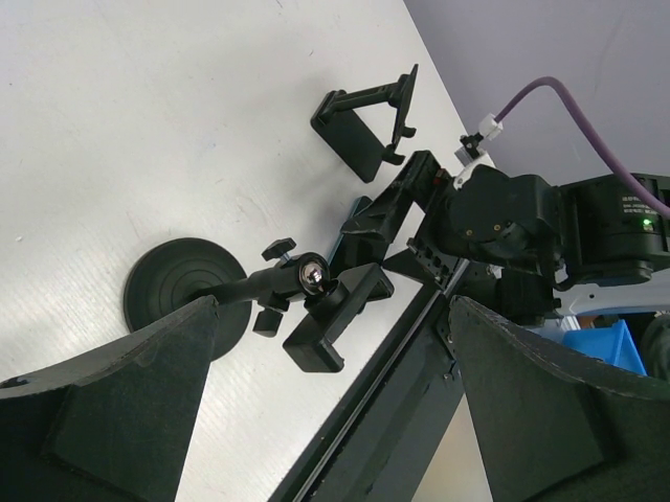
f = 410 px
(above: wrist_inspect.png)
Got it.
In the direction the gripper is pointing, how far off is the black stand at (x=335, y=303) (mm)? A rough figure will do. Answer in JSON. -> {"estimate_mm": 47}
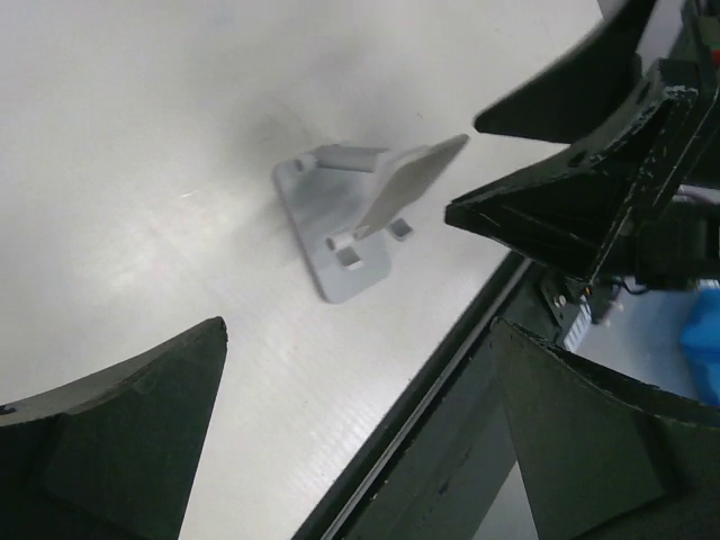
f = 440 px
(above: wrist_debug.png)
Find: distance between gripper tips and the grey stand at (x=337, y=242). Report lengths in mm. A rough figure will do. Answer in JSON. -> {"estimate_mm": 177}
